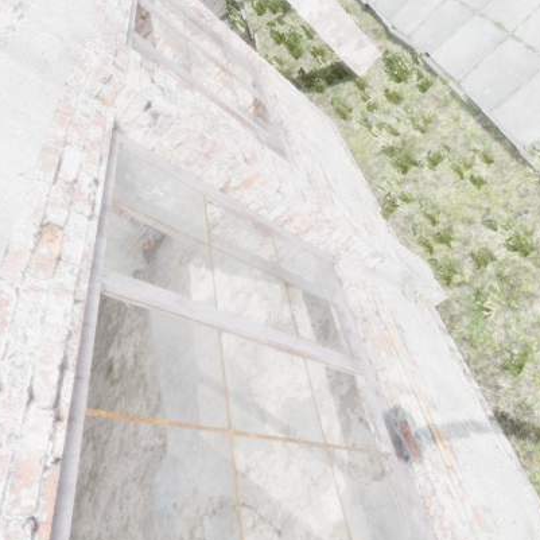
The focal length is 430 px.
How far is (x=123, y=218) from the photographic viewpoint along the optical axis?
9.08 metres

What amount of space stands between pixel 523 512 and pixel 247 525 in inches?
109

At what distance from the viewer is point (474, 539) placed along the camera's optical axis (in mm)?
2576

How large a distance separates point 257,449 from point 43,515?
3.96m

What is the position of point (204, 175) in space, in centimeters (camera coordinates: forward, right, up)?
(335, -47, 72)

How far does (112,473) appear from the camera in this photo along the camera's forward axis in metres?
7.28

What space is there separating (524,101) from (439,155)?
127 cm

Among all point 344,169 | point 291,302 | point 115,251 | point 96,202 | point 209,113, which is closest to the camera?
point 96,202

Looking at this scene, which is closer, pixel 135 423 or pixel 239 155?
pixel 239 155

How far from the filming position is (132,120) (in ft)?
9.73

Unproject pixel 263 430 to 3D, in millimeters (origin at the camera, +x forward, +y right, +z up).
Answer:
(5027, -39, -1818)

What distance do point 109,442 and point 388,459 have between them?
6.17 metres

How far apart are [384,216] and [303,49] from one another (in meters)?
6.49

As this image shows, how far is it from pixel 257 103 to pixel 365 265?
458 centimetres

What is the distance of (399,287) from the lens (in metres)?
4.69

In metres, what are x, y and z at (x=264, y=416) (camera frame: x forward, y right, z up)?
(5.09, -0.02, -1.69)

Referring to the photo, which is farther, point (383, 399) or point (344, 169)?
point (344, 169)

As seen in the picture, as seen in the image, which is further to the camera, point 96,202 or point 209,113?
point 209,113

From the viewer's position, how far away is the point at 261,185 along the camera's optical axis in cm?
348

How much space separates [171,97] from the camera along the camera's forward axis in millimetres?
3139

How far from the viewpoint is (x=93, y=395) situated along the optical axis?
8997 mm

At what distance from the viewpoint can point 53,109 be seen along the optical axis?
2.48m

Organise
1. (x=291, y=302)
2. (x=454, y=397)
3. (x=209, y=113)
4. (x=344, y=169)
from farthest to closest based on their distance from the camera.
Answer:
(x=344, y=169) > (x=291, y=302) > (x=454, y=397) > (x=209, y=113)
